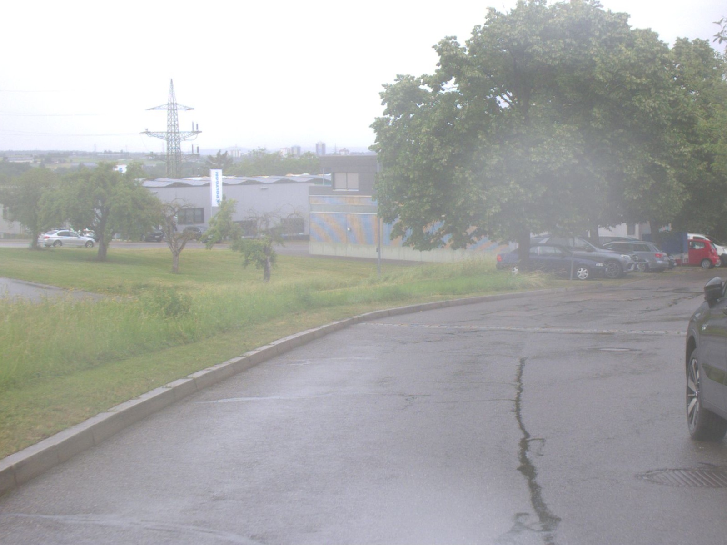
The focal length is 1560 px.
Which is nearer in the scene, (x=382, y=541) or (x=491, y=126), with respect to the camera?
(x=382, y=541)

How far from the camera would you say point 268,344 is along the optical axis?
21240 mm

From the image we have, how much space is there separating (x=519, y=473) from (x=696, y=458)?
1572 mm

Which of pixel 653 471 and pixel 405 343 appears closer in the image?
pixel 653 471

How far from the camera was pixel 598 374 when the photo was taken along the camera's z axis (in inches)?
729

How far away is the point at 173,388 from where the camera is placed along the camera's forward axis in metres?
14.8

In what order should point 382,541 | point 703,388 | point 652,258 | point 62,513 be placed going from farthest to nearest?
point 652,258
point 703,388
point 62,513
point 382,541

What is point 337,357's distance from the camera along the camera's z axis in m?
20.5

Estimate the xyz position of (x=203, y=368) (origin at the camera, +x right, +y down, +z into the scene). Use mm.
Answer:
(-1749, 1043, 17023)

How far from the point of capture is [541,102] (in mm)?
50013

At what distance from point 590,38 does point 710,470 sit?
3969cm

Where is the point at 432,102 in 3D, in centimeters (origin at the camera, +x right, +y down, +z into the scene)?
(225, -547, 5053)

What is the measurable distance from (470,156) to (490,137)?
906 mm

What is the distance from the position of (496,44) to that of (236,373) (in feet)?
107

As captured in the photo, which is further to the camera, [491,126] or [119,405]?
[491,126]

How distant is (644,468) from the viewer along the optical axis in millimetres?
10912

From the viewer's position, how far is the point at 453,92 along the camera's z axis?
159 ft

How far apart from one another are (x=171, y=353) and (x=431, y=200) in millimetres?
29576

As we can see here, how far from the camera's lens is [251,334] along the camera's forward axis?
23414mm

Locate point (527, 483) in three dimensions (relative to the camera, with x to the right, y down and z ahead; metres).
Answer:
(1.08, 1.39, 10.28)

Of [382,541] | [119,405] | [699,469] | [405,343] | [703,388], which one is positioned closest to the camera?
[382,541]

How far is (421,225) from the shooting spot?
47435 millimetres

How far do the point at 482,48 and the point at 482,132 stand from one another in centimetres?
257
